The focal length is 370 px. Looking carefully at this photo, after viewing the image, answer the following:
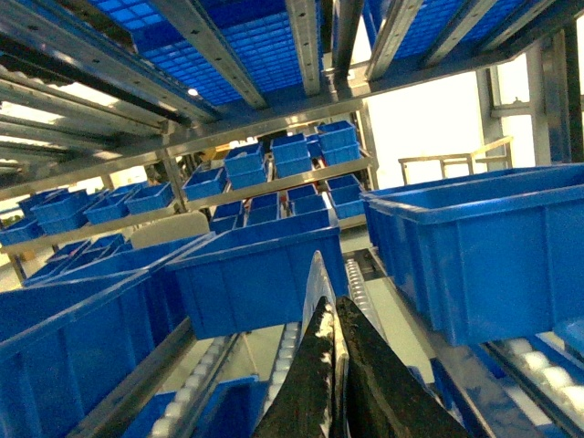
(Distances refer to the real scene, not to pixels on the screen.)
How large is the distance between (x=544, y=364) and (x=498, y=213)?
18.2 centimetres

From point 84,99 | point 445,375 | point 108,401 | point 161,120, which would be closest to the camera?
point 445,375

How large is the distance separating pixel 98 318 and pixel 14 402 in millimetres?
150

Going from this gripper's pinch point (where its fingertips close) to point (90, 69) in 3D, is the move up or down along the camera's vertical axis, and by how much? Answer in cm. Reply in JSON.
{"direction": "up", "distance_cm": 24.4}

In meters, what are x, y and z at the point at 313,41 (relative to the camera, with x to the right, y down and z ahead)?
(0.019, -0.315, 0.627)

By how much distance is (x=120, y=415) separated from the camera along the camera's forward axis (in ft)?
1.632

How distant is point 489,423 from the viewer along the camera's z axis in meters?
0.320

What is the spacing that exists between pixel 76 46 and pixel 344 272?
542 mm

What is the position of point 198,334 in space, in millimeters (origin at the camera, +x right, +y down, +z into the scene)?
(-203, 214, 722)

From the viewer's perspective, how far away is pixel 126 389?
21.51 inches

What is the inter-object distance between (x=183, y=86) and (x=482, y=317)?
0.666 meters

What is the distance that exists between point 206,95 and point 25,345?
611mm

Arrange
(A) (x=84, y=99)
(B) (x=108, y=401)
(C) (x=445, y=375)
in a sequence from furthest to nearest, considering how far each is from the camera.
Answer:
(A) (x=84, y=99) > (B) (x=108, y=401) > (C) (x=445, y=375)

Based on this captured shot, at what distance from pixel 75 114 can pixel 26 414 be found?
522mm

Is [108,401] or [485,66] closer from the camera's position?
[108,401]

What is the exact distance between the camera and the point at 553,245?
42.2 centimetres

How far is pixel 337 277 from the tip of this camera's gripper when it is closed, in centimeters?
61.9

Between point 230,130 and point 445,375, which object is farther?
point 230,130

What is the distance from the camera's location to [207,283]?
0.702 m

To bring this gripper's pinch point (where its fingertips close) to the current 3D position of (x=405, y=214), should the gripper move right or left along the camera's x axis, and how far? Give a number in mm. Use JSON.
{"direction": "right", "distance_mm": 124}

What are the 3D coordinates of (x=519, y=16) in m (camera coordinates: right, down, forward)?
(0.445, -0.429, 0.753)

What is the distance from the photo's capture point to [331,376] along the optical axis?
7.1 centimetres

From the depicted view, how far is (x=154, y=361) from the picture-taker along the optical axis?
627 millimetres

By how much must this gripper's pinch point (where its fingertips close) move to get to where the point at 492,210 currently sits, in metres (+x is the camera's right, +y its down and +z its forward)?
(0.203, -0.040, 0.309)

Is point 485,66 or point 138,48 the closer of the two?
point 138,48

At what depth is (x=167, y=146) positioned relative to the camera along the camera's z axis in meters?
0.960

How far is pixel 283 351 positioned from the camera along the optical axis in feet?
2.004
